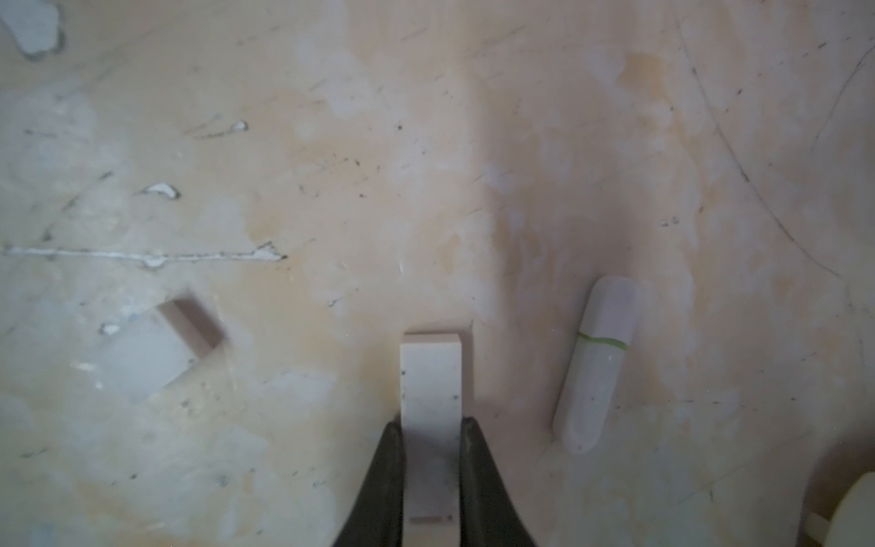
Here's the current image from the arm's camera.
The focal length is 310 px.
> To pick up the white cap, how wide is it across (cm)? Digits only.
2.0
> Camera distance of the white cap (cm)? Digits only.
10.7
